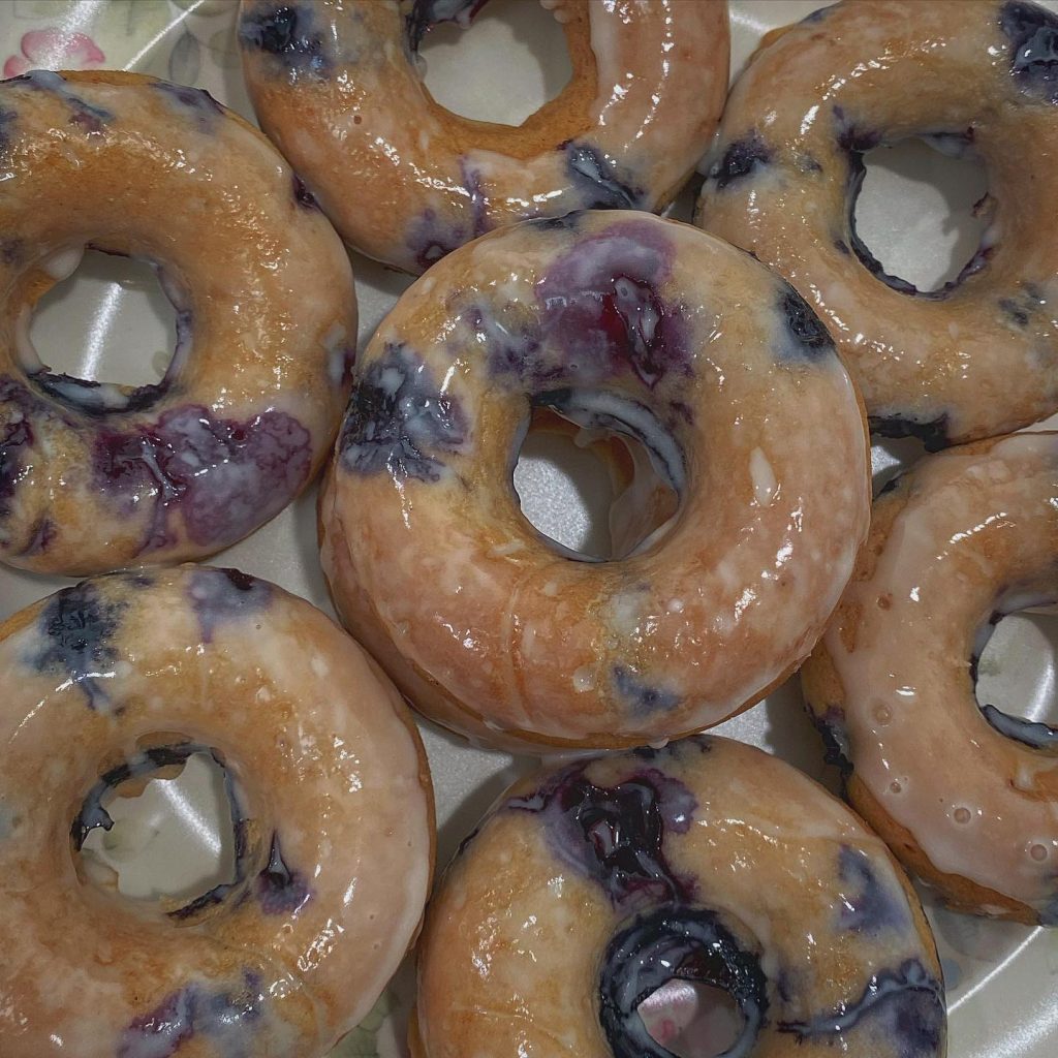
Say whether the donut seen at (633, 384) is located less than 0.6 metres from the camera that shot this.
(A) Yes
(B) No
A
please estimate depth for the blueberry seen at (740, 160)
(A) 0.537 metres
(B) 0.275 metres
B
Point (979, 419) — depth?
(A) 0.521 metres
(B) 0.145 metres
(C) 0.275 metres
C
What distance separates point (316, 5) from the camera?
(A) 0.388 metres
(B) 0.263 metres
B
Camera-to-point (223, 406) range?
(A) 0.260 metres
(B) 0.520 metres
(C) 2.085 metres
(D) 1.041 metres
A
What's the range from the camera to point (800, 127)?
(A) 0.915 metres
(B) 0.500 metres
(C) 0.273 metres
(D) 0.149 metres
C
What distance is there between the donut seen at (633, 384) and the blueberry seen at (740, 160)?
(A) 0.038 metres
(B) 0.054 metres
B
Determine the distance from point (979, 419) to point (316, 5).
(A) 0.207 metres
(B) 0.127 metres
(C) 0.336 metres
B
